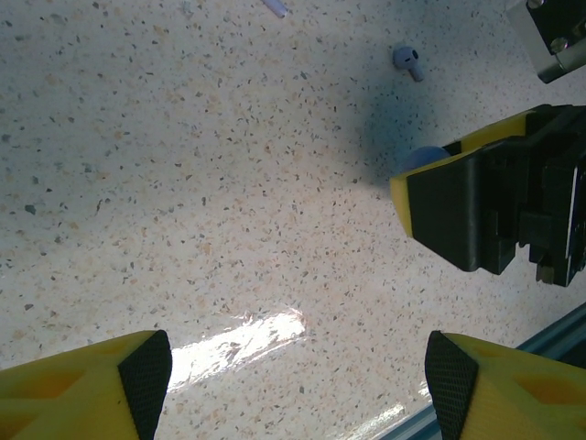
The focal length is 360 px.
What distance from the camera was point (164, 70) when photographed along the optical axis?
170 mm

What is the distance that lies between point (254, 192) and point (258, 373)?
10.4 cm

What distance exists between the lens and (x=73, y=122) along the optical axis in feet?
0.496

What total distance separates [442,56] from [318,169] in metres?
0.157

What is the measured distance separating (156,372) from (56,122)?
11.9 cm

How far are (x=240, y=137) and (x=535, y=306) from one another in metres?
0.380

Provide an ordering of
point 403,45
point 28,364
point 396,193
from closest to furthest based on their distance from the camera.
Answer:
point 28,364 → point 396,193 → point 403,45

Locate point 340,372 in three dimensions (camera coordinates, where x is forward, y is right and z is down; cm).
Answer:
(23.8, 3.2, 10.3)

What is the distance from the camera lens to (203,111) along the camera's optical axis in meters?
0.181

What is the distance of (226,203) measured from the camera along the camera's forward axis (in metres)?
0.190

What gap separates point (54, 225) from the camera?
0.149 m

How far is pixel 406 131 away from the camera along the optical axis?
265 mm

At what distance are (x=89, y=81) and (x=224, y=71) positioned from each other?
0.212 ft

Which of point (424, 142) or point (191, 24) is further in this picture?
point (424, 142)

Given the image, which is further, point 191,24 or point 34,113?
point 191,24

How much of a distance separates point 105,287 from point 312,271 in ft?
0.378

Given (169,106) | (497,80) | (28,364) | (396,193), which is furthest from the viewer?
(497,80)

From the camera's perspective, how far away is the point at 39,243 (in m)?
0.146

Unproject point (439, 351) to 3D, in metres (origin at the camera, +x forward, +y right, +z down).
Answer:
(0.085, 0.035, 0.032)

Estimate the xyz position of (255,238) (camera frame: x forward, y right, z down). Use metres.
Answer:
(0.200, -0.021, 0.011)

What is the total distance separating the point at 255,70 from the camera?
0.196 m

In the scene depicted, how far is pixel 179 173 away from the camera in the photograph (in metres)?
0.176

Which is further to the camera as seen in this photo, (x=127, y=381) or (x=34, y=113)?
(x=34, y=113)
